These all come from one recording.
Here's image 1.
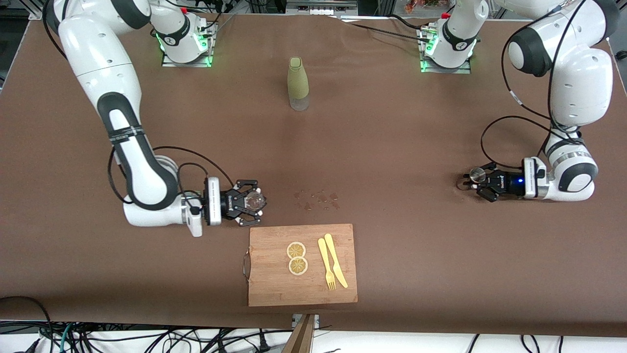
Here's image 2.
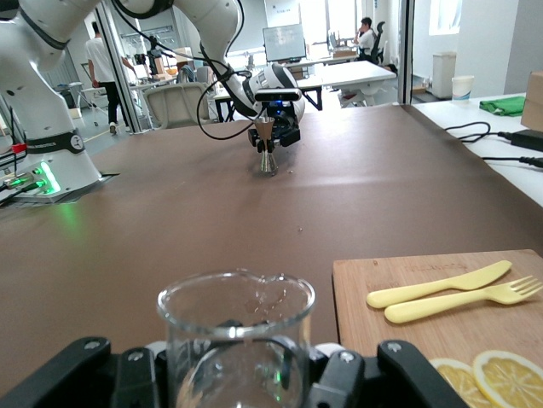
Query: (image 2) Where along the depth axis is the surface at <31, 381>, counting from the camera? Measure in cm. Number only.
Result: 9.7
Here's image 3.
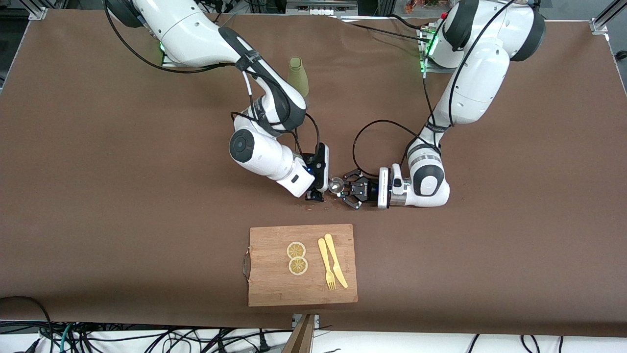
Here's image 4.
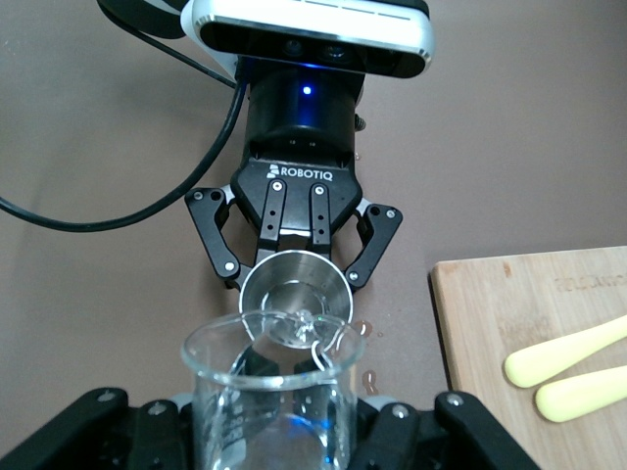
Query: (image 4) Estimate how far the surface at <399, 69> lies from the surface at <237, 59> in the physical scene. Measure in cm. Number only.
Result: 10.1
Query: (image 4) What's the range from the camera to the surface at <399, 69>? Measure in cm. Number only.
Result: 21.5
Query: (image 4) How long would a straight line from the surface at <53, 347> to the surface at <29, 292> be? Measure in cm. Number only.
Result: 5.6
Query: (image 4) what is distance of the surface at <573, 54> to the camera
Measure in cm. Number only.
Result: 38.8
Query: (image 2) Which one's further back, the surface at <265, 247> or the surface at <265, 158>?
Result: surface at <265, 158>
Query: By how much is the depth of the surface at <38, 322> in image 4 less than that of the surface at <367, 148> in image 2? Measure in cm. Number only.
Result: 57.1
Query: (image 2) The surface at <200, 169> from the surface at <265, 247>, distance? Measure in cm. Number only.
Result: 45.8
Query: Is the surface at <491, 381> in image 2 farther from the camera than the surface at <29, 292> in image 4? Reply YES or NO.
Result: NO
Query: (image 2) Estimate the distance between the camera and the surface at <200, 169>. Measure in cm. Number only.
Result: 89.6
